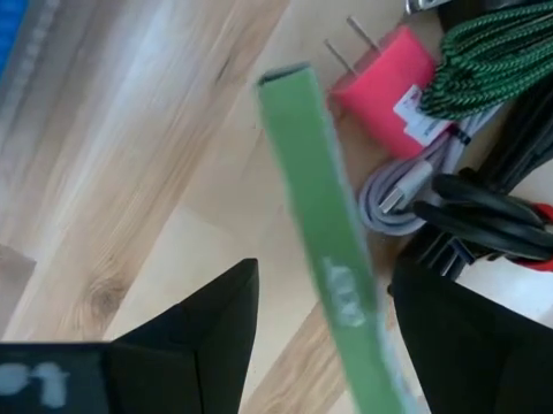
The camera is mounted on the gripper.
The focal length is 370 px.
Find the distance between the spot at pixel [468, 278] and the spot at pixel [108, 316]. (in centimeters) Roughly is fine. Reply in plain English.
The 3D distance between the spot at pixel [468, 278] and the spot at pixel [108, 316] comes to 19 cm.
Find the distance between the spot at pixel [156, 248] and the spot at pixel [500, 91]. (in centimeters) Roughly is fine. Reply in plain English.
The 3D distance between the spot at pixel [156, 248] and the spot at pixel [500, 91] comes to 16 cm.
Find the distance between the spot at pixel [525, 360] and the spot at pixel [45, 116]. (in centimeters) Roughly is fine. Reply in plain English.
The 3D distance between the spot at pixel [525, 360] and the spot at pixel [45, 116] comes to 19 cm.
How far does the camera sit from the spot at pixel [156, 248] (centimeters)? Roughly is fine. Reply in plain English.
Looking through the camera, the spot at pixel [156, 248] is about 18 cm away.
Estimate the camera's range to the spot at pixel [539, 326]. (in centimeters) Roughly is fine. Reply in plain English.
The range from the camera to the spot at pixel [539, 326] is 6 cm.
